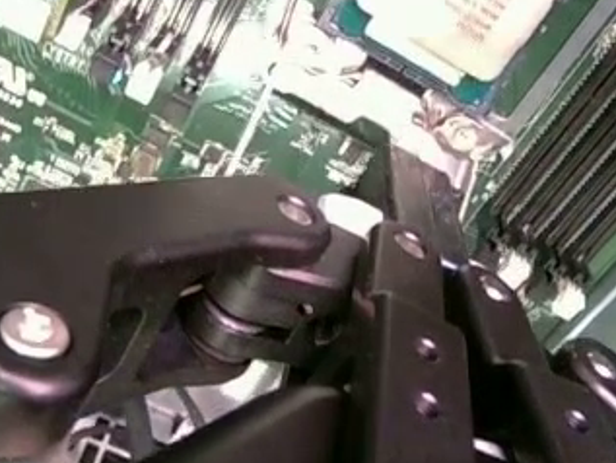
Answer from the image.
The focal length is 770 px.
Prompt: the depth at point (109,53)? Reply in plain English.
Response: From the viewpoint of this photo, point (109,53) is 7.7 in away.

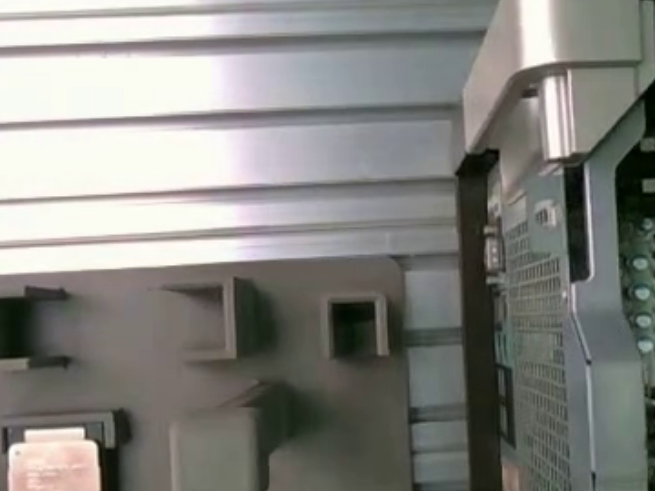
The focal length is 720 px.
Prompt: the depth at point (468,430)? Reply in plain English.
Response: From the viewpoint of this photo, point (468,430) is 13.8 in away.

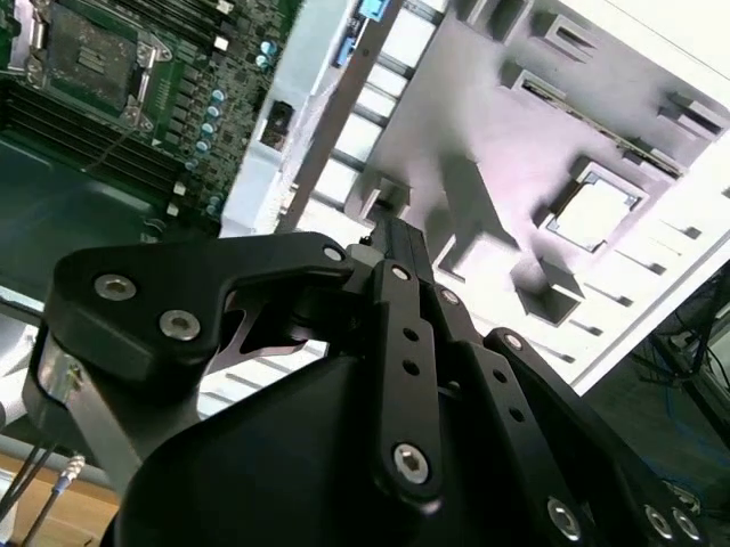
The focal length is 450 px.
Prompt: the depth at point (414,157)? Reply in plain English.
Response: From the viewpoint of this photo, point (414,157) is 13.9 in away.

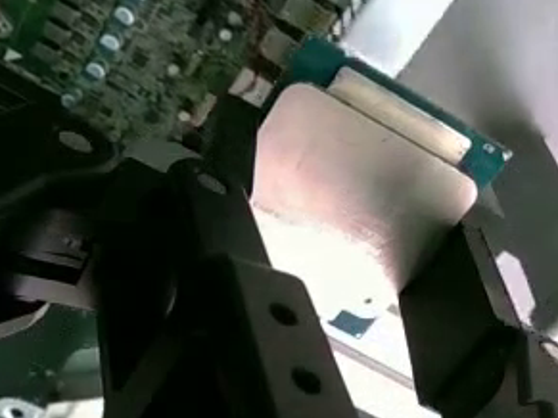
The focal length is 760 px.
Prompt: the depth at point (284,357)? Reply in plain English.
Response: From the viewpoint of this photo, point (284,357) is 3.2 in away.

